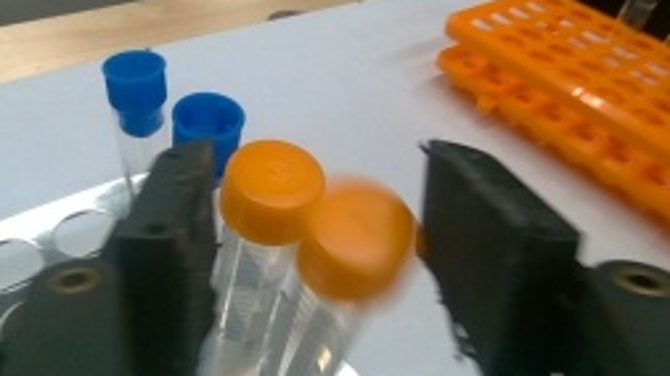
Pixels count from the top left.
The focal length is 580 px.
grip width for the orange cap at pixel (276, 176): 1.7 centimetres.
